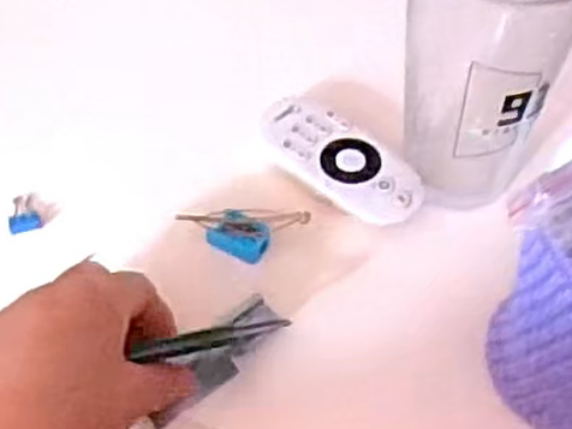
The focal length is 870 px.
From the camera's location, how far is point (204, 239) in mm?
451

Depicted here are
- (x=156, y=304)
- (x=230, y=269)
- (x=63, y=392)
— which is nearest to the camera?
(x=63, y=392)

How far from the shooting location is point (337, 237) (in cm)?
45.1

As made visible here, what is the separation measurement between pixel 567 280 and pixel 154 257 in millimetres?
217

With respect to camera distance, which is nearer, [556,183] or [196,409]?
[556,183]

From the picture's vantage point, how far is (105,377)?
1.095 feet

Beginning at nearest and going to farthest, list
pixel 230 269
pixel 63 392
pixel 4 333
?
pixel 63 392
pixel 4 333
pixel 230 269

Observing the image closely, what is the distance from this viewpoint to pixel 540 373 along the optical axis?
0.363 m

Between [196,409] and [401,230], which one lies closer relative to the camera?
[196,409]

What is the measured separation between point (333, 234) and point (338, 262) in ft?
0.054

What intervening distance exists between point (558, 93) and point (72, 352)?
361 mm

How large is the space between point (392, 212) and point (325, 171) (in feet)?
0.145

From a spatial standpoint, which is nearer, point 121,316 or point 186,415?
point 121,316

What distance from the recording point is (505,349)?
38.8 cm

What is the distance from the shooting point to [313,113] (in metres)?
0.494

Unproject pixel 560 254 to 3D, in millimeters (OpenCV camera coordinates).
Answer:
(106, 15, 329)

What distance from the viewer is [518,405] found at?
390 mm

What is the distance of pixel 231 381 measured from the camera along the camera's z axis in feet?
1.342

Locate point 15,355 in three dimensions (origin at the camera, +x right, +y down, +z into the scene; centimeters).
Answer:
(-10.3, 5.4, 33.5)

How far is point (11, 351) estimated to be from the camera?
338 millimetres

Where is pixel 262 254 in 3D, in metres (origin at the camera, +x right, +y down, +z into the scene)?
(-0.012, 0.020, 0.448)

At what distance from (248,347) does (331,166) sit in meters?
0.116
